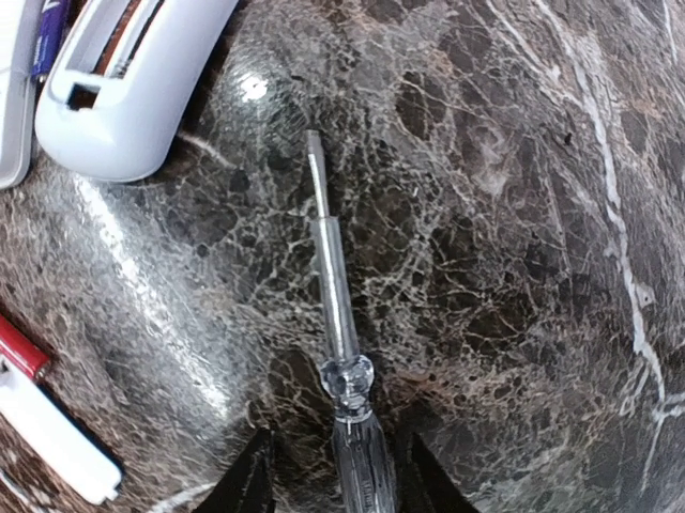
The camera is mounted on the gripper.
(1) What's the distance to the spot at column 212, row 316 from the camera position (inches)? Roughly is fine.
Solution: 4 inches
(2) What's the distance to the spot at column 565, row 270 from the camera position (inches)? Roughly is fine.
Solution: 4 inches
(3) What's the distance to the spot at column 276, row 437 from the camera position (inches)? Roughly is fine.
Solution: 4 inches
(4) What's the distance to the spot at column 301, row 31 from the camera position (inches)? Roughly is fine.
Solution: 4 inches
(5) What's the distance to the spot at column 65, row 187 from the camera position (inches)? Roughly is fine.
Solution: 4 inches
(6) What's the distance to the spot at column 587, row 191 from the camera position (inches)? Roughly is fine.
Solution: 4 inches
